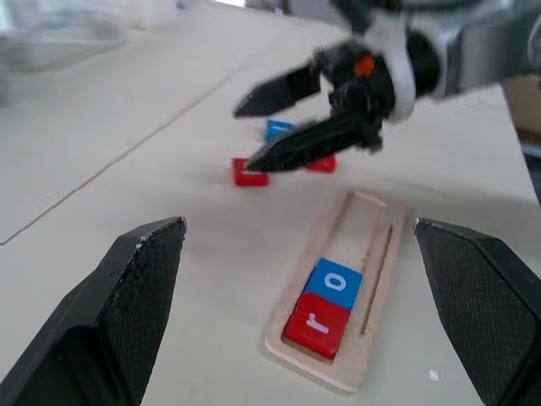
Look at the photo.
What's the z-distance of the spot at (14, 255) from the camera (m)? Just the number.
0.210
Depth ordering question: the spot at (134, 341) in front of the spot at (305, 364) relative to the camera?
Yes.
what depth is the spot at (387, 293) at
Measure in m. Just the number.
0.219
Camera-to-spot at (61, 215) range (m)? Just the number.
0.239
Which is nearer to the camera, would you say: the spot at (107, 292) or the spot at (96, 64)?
spot at (107, 292)
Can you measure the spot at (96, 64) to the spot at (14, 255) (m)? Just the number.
0.317
